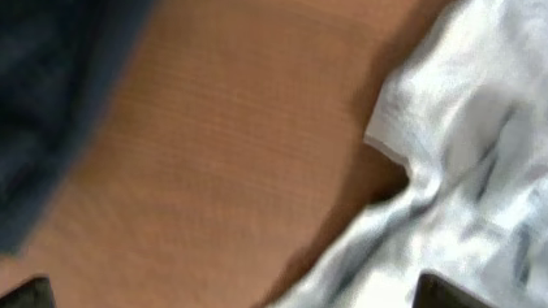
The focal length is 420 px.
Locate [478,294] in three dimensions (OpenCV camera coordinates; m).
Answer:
(0.120, 0.083, 0.262)

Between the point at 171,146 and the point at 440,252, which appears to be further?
the point at 440,252

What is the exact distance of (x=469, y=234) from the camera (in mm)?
257

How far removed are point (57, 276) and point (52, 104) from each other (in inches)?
3.66

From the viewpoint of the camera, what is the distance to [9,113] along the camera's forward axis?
0.174 metres

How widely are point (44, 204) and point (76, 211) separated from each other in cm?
3.5

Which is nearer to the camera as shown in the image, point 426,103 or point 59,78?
point 59,78

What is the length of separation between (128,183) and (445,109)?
0.589 ft

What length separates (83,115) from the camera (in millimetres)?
180

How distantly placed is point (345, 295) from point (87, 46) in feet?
0.618

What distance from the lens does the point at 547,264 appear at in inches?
10.62

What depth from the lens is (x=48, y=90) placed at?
0.178 m

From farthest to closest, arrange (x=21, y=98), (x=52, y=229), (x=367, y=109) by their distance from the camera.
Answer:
(x=367, y=109) > (x=52, y=229) > (x=21, y=98)

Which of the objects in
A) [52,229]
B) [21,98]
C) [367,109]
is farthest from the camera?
[367,109]

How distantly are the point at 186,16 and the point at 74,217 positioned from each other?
12.1 cm

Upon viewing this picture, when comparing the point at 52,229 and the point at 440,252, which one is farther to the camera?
the point at 440,252

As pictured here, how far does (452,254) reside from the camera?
25.6cm

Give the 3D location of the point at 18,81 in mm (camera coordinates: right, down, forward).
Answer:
(-112, -32, 175)

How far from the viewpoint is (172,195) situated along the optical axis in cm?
22.2

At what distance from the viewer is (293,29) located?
23.1cm

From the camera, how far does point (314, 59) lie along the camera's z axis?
0.234 metres

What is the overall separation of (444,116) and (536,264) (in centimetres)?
11.0

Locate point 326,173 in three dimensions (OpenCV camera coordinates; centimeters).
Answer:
(2.8, 1.1, 23.9)
